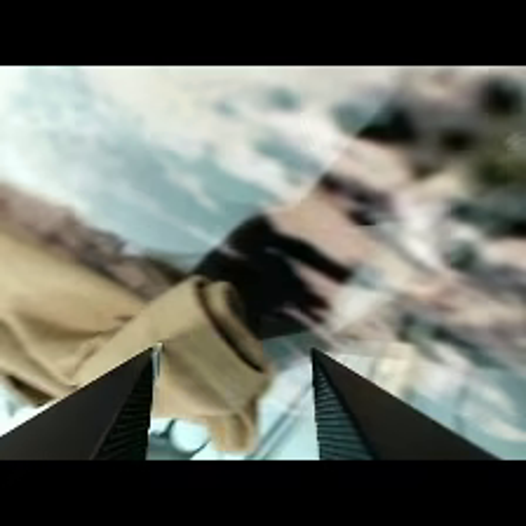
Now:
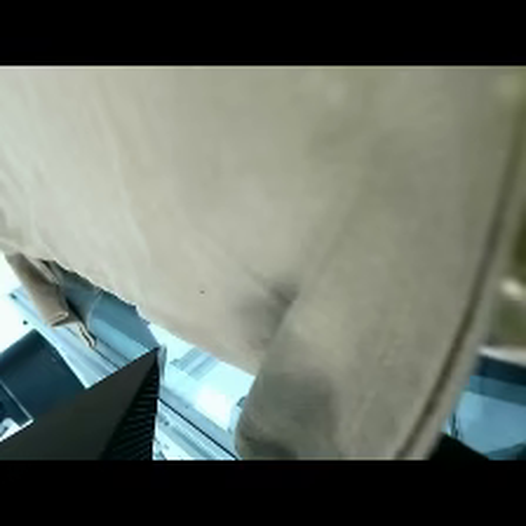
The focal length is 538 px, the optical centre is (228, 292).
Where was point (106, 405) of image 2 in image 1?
on the gripper
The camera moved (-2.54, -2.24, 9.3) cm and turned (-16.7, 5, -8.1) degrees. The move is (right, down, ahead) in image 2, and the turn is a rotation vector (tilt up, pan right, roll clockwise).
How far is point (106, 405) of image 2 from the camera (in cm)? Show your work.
Match in image 1: it moves with the camera, so can't triangulate
Estimated depth: about 14.9 cm
